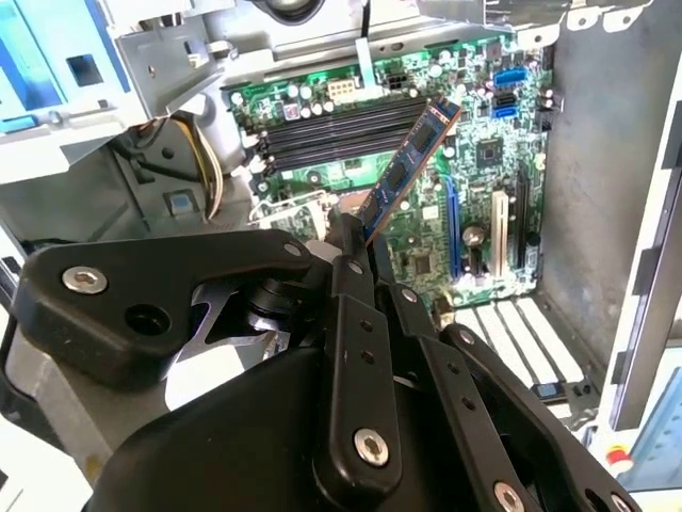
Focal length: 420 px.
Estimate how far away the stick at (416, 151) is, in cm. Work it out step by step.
Physical size ≈ 5.0 cm
Endpoints: (364, 227), (450, 102)
Apparent size = sqrt((450 - 364)^2 + (227 - 102)^2) = 152 px
Distance from the camera = focal length * physical size / apparent size = 420 * 5.0 / 152 = 13.8 cm
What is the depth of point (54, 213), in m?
0.247
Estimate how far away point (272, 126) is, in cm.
32.6
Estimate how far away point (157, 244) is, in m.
0.085
